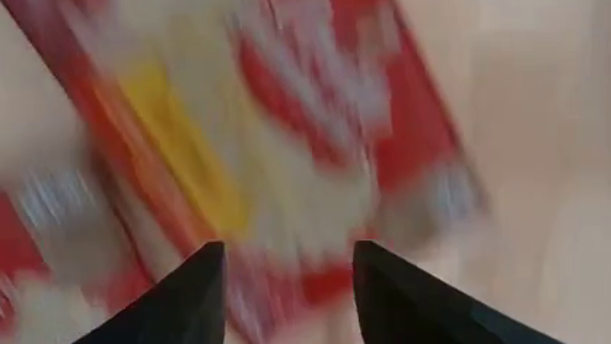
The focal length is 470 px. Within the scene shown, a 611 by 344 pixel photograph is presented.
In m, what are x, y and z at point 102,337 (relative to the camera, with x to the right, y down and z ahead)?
(-0.027, 0.022, 0.060)

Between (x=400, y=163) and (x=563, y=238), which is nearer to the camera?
(x=400, y=163)

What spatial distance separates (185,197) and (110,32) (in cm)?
5.5

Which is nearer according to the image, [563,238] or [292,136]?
[292,136]

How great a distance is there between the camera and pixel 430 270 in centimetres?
19.3

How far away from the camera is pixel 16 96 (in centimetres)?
14.4

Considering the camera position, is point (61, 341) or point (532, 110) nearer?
point (61, 341)

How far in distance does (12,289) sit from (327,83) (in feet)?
0.398

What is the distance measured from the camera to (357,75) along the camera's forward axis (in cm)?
15.4

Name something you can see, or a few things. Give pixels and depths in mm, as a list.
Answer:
- bag (223,131): 148 mm

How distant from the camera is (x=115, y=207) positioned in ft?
0.488

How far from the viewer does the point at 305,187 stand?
160 millimetres

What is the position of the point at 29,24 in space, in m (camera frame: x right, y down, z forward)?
(-0.080, -0.043, 0.129)

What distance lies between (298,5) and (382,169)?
6.1cm

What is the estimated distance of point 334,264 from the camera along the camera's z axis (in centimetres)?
16.8

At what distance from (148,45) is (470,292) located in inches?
6.15

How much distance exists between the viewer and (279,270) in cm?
16.3

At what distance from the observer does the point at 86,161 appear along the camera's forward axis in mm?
148
